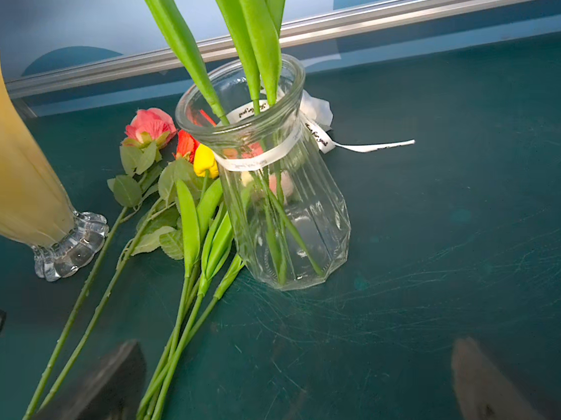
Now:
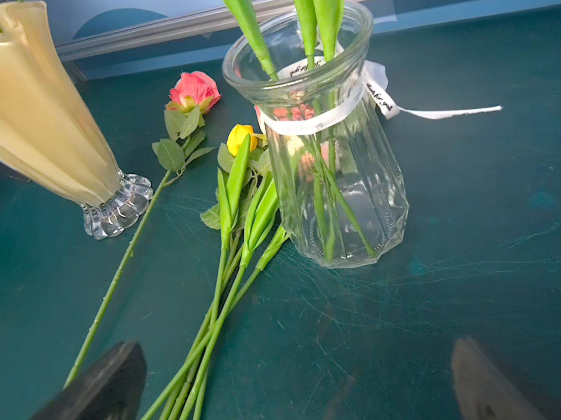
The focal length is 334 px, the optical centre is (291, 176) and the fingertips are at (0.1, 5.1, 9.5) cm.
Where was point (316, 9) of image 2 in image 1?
[258, 62]
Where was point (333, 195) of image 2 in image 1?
[283, 223]
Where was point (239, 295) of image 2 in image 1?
[197, 325]
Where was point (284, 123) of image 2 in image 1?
[233, 161]
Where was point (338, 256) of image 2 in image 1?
[290, 278]
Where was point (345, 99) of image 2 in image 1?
[286, 138]
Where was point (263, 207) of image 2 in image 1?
[219, 237]
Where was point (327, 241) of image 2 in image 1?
[280, 266]
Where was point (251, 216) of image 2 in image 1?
[208, 246]
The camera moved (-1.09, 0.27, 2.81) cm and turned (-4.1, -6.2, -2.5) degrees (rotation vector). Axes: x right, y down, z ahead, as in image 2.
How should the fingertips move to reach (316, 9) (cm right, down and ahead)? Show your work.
Match in image 1: (258, 62)
Lens distortion: small, but non-square pixels can throw off triangulation
Depth ≈ 20.9 cm
Right of the camera ≈ 1.6 cm
Down from the camera ≈ -9.7 cm
Offset = (right, down, depth) - fingertips = (1.6, -9.7, 20.9) - (0.1, 5.1, 9.5) = (1.5, -14.8, 11.4) cm
Between the fingers? no
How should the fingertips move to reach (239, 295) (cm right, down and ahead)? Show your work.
Match in image 1: (197, 325)
Lens distortion: small
Without the rotation = (197, 325) rotated by (4.1, 6.2, 2.5) degrees = (232, 291)
Shift in x = 232 - 239 = -7 px, too small to triangulate
Depth ≈ 30.6 cm
Right of the camera ≈ -4.8 cm
Down from the camera ≈ 10.2 cm
Offset = (right, down, depth) - fingertips = (-4.8, 10.2, 30.6) - (0.1, 5.1, 9.5) = (-4.9, 5.1, 21.1) cm
Between the fingers? no
